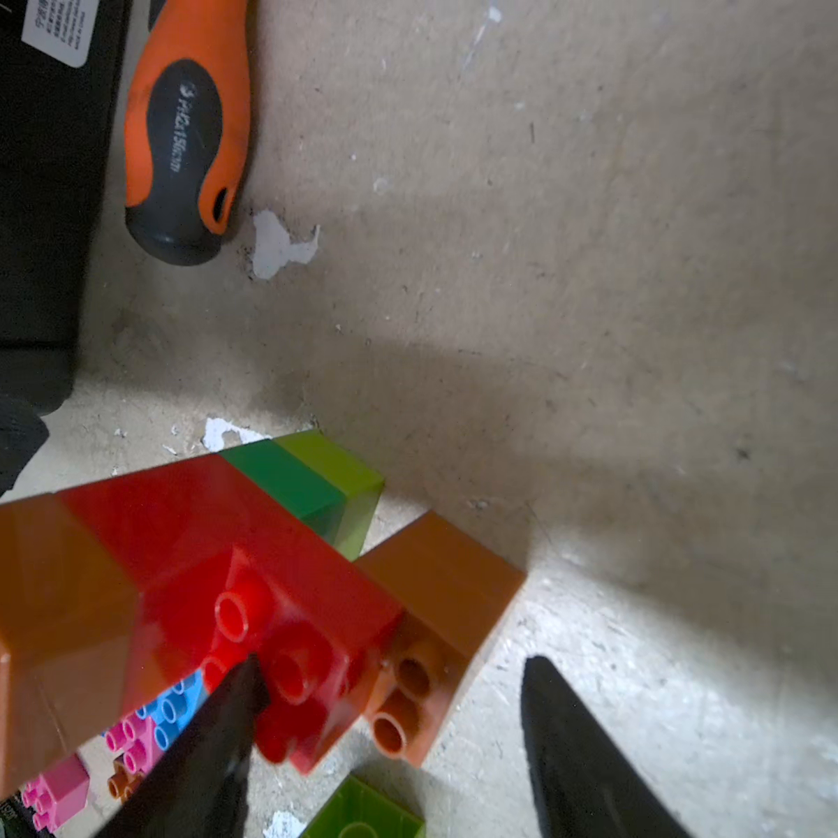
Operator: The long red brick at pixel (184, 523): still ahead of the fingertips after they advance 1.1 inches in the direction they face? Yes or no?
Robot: No
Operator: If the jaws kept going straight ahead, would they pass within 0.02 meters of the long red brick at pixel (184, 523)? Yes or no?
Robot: No
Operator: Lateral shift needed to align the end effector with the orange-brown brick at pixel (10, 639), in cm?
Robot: 5.5 centimeters to the left
